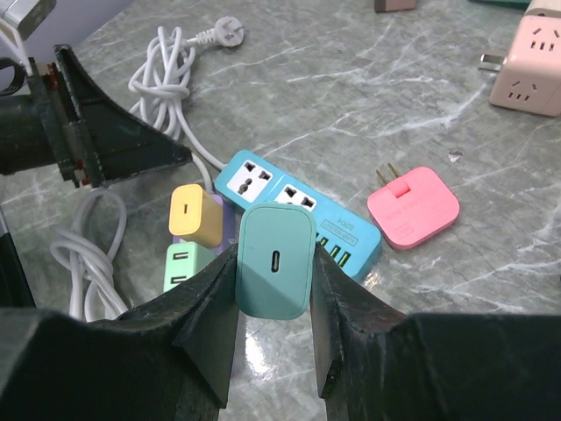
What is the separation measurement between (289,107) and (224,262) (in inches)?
11.36

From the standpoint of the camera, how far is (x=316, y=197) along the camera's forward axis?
11.66 inches

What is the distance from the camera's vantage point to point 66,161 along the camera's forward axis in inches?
10.11

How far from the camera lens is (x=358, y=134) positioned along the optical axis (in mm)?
344

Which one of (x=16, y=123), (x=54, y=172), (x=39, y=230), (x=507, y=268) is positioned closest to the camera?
(x=16, y=123)

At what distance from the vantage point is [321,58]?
0.392 metres

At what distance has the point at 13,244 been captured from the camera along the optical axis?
0.401m

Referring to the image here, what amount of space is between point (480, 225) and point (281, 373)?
205 mm

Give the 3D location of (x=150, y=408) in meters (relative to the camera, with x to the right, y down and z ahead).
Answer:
(-0.025, 0.037, 0.063)

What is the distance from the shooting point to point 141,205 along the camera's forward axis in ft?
1.231

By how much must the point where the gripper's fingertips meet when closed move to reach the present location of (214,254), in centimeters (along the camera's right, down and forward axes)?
(-5.4, 1.9, 13.3)

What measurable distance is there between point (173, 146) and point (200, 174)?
0.078 m

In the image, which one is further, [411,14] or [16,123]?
[411,14]

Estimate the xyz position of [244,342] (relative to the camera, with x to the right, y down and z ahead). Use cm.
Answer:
(-3.7, 11.5, 29.6)

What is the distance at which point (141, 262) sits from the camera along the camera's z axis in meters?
0.349

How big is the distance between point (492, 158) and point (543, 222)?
67 millimetres

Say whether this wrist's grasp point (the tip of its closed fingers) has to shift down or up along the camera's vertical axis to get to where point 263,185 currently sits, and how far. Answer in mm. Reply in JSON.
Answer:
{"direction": "up", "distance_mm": 39}

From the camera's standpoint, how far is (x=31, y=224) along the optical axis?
0.404 metres

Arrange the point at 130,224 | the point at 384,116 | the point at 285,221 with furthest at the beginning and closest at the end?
the point at 130,224 → the point at 384,116 → the point at 285,221

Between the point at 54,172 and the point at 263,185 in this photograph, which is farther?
the point at 54,172

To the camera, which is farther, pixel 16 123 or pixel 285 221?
pixel 16 123

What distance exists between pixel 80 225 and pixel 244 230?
12.56 inches

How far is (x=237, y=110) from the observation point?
393mm

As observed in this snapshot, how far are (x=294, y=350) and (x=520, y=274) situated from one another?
18.8 cm

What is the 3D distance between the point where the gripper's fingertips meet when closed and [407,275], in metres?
0.176

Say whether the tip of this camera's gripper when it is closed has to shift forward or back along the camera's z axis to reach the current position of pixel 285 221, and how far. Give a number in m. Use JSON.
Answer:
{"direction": "back", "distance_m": 0.025}

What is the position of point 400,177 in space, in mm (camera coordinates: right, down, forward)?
(99, -27, 301)
